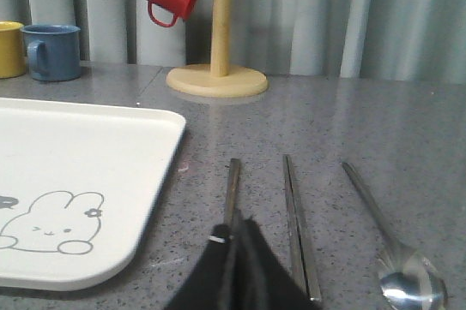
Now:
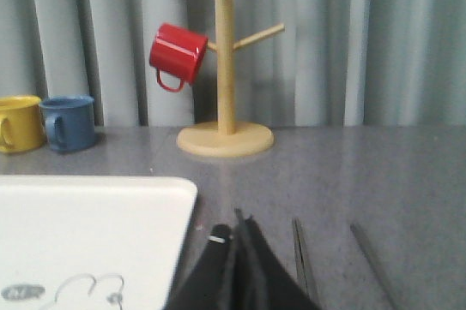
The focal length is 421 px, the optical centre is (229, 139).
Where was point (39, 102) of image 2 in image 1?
[21, 27]
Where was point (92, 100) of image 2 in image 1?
[78, 30]
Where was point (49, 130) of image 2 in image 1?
[31, 57]
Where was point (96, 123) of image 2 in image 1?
[82, 58]
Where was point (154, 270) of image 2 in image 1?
[137, 190]
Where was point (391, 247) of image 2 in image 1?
[383, 184]
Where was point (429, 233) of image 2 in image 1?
[422, 174]
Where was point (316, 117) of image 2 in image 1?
[312, 66]
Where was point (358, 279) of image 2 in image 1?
[348, 210]
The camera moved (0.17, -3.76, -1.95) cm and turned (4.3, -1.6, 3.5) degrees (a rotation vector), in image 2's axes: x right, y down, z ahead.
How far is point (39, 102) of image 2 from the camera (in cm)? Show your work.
Match in image 1: (21, 27)
Lens distortion: small
With the camera's turn undone = (21, 27) rotated by (-4.3, 1.6, -3.5) degrees = (33, 74)
Disparity in y = 74 - 102 = -28 px
Pixels from centre = 74 - 139 = -65 px
Depth = (focal length * move down - pixels from centre * move ahead) / disparity = (421 * (-3.76) - (-65) * (-1.95)) / (-28) = (-1582.96 - 126.75) / (-28) = -1709.71 / (-28) = 61.1 cm
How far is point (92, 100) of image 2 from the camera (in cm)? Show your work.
Match in image 1: (78, 30)
Lens distortion: small
With the camera's turn undone = (78, 30) rotated by (-4.3, 1.6, -3.5) degrees = (88, 73)
Disparity in y = 73 - 100 = -27 px
Pixels from centre = 73 - 139 = -66 px
Depth = (focal length * move down - pixels from centre * move ahead) / disparity = (421 * (-3.76) - (-66) * (-1.95)) / (-27) = (-1582.96 - 128.7) / (-27) = -1711.66 / (-27) = 63.4 cm
